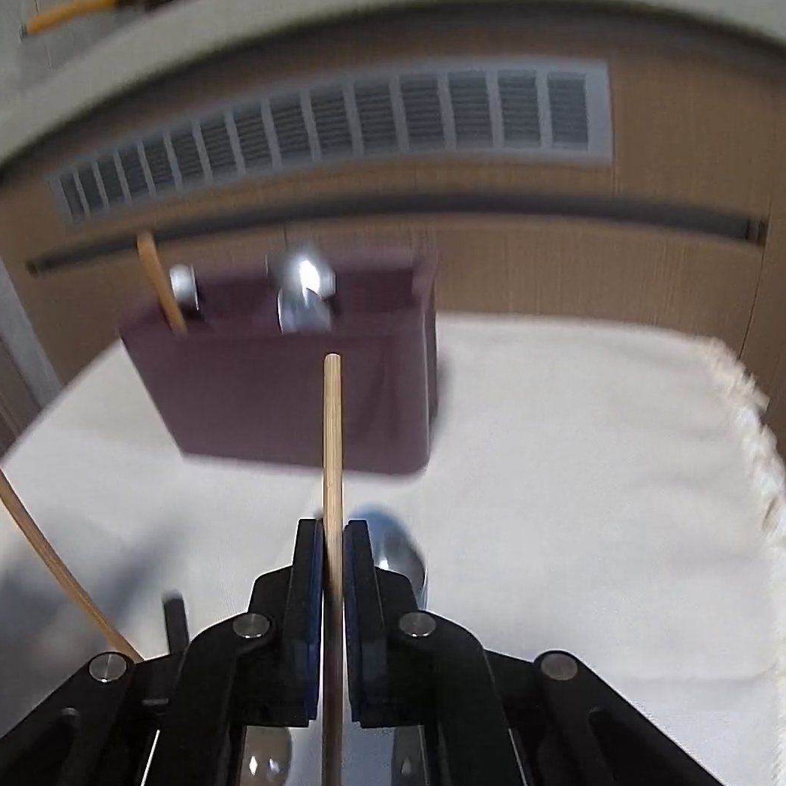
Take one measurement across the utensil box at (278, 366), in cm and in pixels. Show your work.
Actual size ≈ 12.7 cm
Edges: (278, 263), (278, 465)
Apparent size = 465 - 263 = 202 px
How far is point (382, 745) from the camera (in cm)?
15.6
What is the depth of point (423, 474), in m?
0.269
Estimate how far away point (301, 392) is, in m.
0.247
